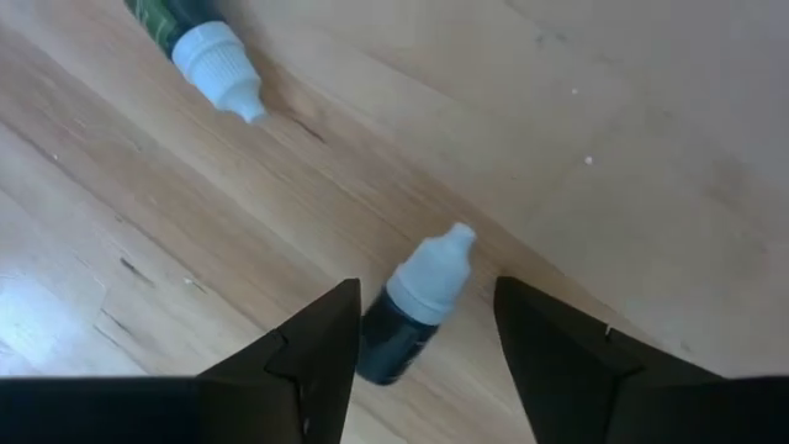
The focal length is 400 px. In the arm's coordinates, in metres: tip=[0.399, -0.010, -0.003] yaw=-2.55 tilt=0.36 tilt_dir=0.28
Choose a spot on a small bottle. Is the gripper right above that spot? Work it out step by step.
Small bottle: pixel (403, 316)
Where the gripper would land: (434, 295)
Gap right in the picture ≈ -0.007 m
Gap up in the picture ≈ -0.005 m
Picture right, in the arm's axes = (cos(yaw), sin(yaw)) = (cos(-2.55), sin(-2.55)) = (-0.830, -0.558)
Picture up, in the arm's axes = (-sin(yaw), cos(yaw)) = (0.558, -0.830)
Move = gap right × picture right + gap up × picture up = -0.007 × (-0.830, -0.558) + (-0.005) × (0.558, -0.830) = (0.003, 0.008) m
Goal = tip + move = (0.399, -0.010) + (0.003, 0.008) = (0.402, -0.002) m
Distance to move = √(0.003² + 0.008²) = 0.009 m
Lined up (within 0.02 m)? 0.009 < 0.02, so yes
